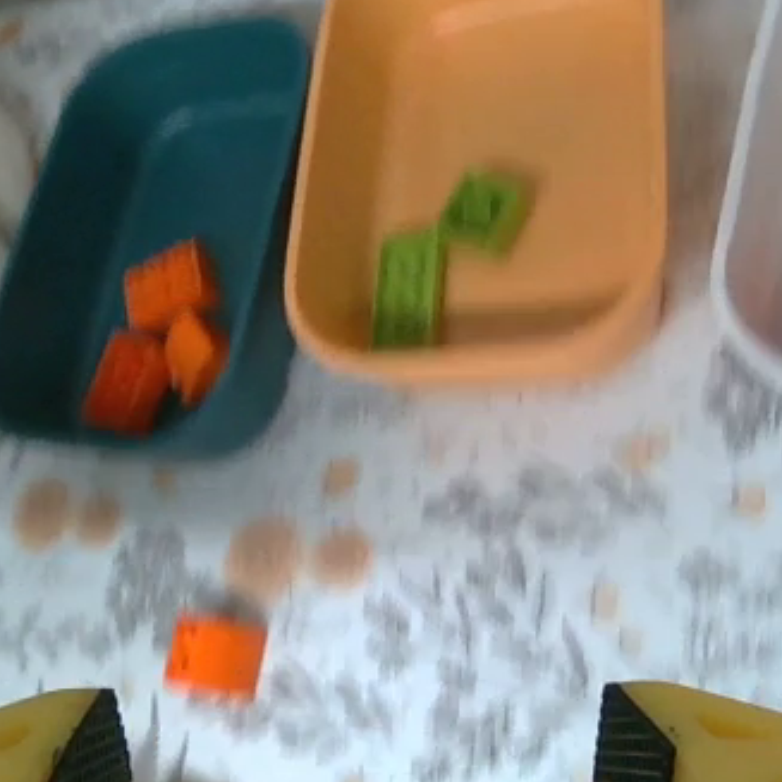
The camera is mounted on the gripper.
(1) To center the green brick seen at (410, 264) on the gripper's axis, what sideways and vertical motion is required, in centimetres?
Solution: right: 3.0, down: 7.4
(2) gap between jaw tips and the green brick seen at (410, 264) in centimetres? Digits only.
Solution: 37.5
